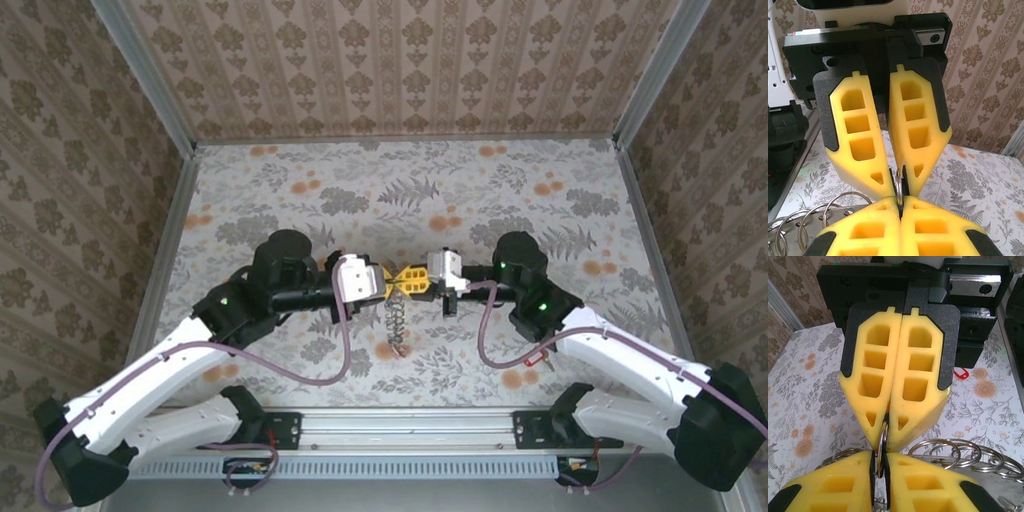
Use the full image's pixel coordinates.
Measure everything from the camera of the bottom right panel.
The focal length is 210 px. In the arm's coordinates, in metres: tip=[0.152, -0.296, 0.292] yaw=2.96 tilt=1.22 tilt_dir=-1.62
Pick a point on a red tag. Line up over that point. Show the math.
Red tag: at (961, 372)
Spot straight below the gripper: (880, 460)
Offset right in the picture ≈ 0.089 m
Offset up in the picture ≈ 0.278 m
Picture right, in the arm's axes = (cos(yaw), sin(yaw)) = (cos(2.96), sin(2.96)) = (-0.984, 0.181)
Picture up, in the arm's axes = (-sin(yaw), cos(yaw)) = (-0.181, -0.984)
Move = offset right · picture right + offset up · picture up = 0.089 · (-0.984, 0.181) + 0.278 · (-0.181, -0.984) = (-0.138, -0.257) m
New position = tip + move = (0.152, -0.296) + (-0.138, -0.257) = (0.014, -0.553) m
Length of the move = √((-0.138)² + (-0.257)²) = 0.292 m
Lined up to begin with (within 0.02 m)? 0.292 ≥ 0.02, so no
